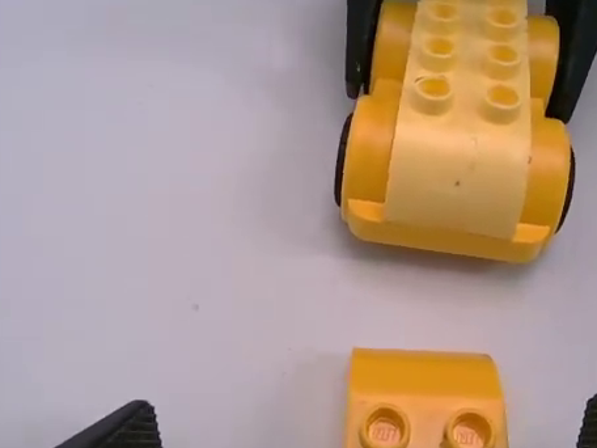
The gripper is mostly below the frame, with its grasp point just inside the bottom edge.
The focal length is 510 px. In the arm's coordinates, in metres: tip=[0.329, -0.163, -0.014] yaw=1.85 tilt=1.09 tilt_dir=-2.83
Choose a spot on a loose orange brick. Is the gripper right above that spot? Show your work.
Loose orange brick: pixel (427, 447)
Where the gripper would land: (371, 429)
Gap right in the picture ≈ 0.011 m
Gap up in the picture ≈ -0.003 m
Picture right, in the arm's axes = (cos(yaw), sin(yaw)) = (cos(1.85), sin(1.85)) = (-0.276, 0.961)
Picture up, in the arm's axes = (-sin(yaw), cos(yaw)) = (-0.961, -0.276)
Move = gap right * picture right + gap up * picture up = 0.011 * (-0.276, 0.961) + (-0.003) * (-0.961, -0.276) = (0.000, 0.011) m
New position = tip + move = (0.329, -0.163) + (0.000, 0.011) = (0.329, -0.152) m
Distance to move = sqrt(0.000^2 + 0.011^2) = 0.011 m
Lined up (within 0.02 m)? 0.011 < 0.02, so yes
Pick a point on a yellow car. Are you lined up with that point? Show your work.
Yellow car: pixel (458, 170)
Where the gripper would land: (371, 429)
Gap right in the picture ≈ 0.022 m
Gap up in the picture ≈ 0.057 m
Picture right, in the arm's axes = (cos(yaw), sin(yaw)) = (cos(1.85), sin(1.85)) = (-0.276, 0.961)
Picture up, in the arm's axes = (-sin(yaw), cos(yaw)) = (-0.961, -0.276)
Move = gap right * picture right + gap up * picture up = 0.022 * (-0.276, 0.961) + 0.057 * (-0.961, -0.276) = (-0.061, 0.005) m
New position = tip + move = (0.329, -0.163) + (-0.061, 0.005) = (0.268, -0.158) m
Distance to move = sqrt((-0.061)^2 + 0.005^2) = 0.061 m
Lined up (within 0.02 m)? 0.061 >= 0.02, so no
